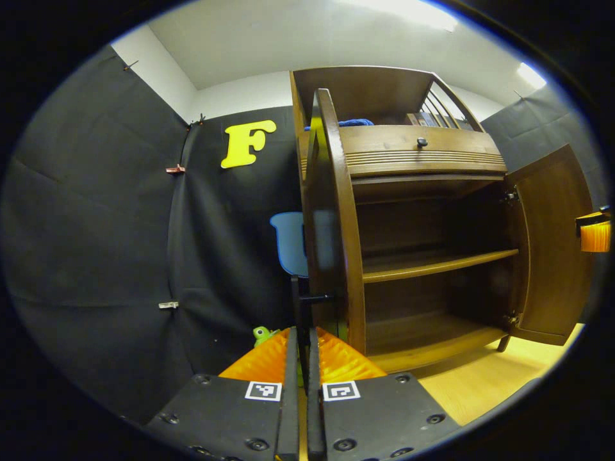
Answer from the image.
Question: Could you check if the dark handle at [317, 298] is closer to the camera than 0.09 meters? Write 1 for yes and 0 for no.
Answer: 0

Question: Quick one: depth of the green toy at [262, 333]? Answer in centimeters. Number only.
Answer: 53.7

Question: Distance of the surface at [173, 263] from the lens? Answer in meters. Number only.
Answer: 0.831

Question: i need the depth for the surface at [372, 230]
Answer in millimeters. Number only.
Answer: 760

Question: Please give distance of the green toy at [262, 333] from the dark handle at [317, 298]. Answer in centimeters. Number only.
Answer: 51.7

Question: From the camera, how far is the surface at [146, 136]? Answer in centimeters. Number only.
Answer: 68.9

